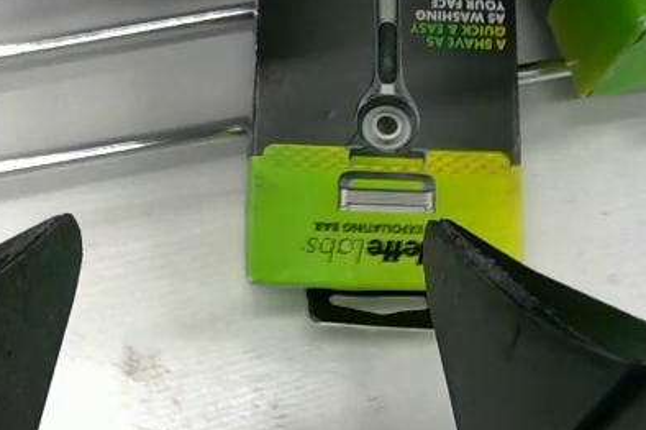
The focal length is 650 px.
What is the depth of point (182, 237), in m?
0.285
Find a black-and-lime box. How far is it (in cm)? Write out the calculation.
Location: (386, 97)
Opposite edges: (256, 50), (515, 50)
Size in the image = 515 - 256 = 259 px
Physical size ≈ 9.5 cm
Depth = focal length * physical size / size in the image = 650 * 9.5 / 259 = 23.8 cm
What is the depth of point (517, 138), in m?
0.231
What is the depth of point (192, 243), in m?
0.284
